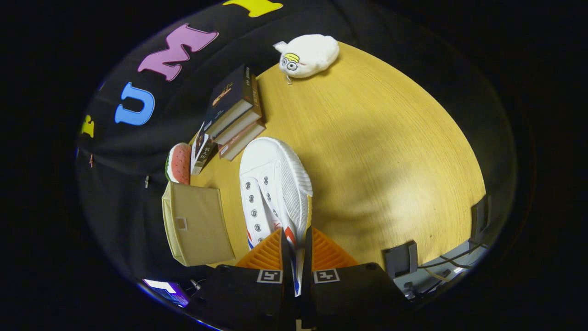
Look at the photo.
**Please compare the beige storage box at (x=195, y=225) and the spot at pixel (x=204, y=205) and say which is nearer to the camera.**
The beige storage box at (x=195, y=225) is closest.

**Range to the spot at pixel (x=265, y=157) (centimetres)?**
Around 15.1 centimetres.

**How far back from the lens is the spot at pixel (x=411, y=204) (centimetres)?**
The spot at pixel (x=411, y=204) sits about 18.3 centimetres away.

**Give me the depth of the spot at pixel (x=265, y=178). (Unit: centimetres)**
Approximately 14.7 centimetres.

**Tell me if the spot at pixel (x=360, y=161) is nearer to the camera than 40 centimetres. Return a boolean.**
true

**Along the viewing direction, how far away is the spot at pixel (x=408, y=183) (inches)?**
It's about 7.6 inches away.

